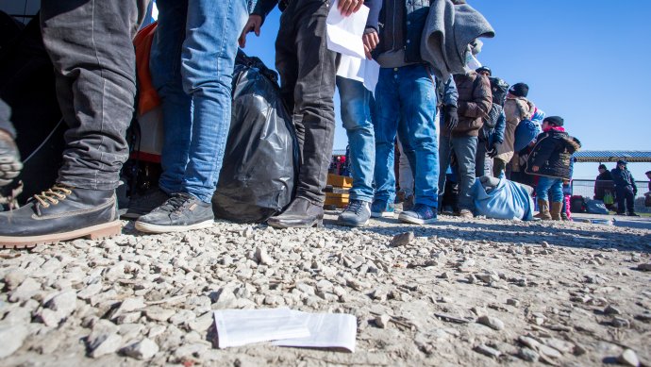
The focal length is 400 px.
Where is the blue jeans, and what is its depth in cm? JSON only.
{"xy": [419, 125], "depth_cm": 223.7}
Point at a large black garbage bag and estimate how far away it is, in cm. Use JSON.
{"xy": [256, 147], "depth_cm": 168.4}
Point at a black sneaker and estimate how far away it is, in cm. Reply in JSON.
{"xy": [177, 215], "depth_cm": 140.9}
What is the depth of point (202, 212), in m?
1.479
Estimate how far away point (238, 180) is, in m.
1.673
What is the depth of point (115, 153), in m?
1.301
